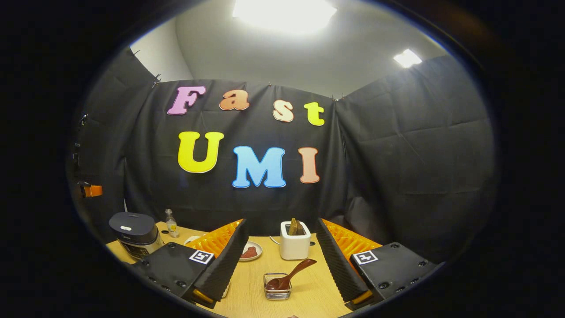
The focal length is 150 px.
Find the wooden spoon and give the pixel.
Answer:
[293, 274]

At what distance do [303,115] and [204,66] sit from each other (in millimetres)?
2321

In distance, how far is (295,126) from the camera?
3.591 ft

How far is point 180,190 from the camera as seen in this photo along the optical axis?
770 millimetres

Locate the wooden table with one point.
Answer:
(309, 291)

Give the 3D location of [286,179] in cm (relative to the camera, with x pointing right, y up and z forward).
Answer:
(1.9, -14.4, 100.5)

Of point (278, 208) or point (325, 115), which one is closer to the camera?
point (278, 208)

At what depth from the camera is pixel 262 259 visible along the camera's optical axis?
49.3cm

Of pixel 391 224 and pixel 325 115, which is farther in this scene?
pixel 325 115

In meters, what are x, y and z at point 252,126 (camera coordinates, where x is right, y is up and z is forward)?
(-0.231, 0.294, 1.003)

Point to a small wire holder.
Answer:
(277, 293)

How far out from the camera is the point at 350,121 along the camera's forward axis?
3.477 feet

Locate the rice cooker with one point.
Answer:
[134,237]

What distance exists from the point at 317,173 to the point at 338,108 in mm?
742

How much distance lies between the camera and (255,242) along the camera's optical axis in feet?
2.008

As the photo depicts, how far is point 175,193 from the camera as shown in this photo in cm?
75.1

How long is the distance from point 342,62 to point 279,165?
5.740 feet

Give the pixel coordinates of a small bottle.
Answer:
(171, 223)

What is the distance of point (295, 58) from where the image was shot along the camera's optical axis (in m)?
1.451

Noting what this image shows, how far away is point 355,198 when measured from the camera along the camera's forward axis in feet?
3.052

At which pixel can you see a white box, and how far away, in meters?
(295, 244), 0.485 meters

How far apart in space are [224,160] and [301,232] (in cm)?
70.1

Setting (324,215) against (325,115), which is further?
(325,115)
